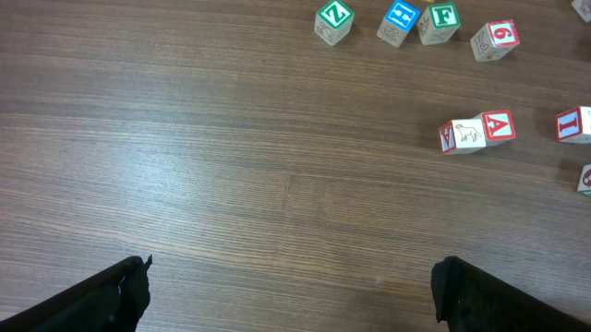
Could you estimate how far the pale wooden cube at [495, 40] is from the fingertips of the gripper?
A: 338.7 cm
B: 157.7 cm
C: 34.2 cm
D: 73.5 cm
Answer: C
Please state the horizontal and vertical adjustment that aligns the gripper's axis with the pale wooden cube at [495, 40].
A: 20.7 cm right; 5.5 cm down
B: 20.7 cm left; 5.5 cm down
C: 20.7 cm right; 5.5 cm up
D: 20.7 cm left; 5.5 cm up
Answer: C
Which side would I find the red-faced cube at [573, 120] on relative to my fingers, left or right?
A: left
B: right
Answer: B
